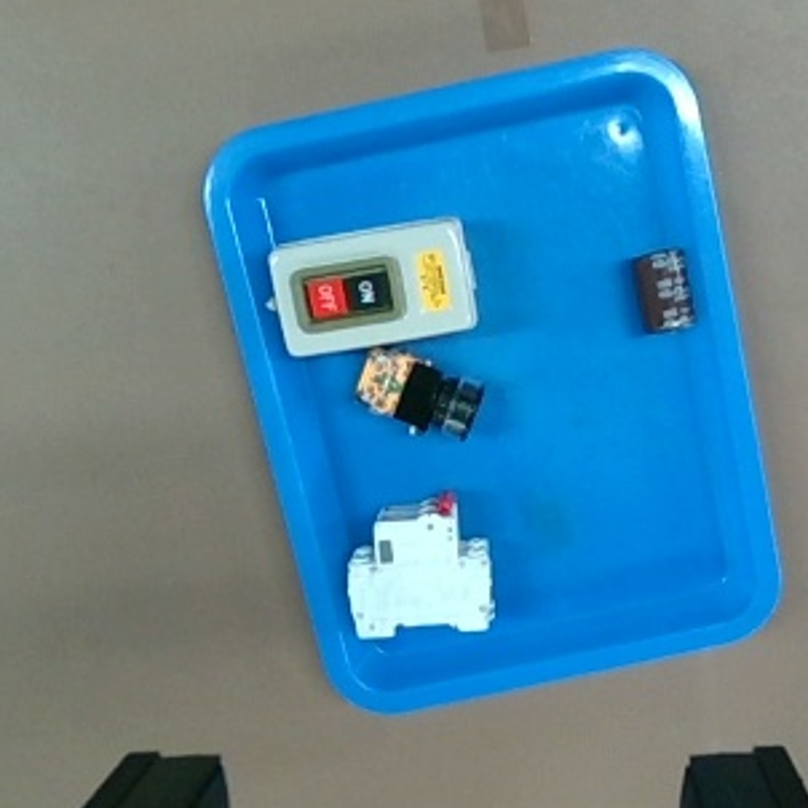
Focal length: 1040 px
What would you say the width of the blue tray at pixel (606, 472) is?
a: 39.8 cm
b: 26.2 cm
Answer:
b: 26.2 cm
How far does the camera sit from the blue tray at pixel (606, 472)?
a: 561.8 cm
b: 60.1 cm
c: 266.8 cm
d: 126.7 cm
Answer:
b: 60.1 cm
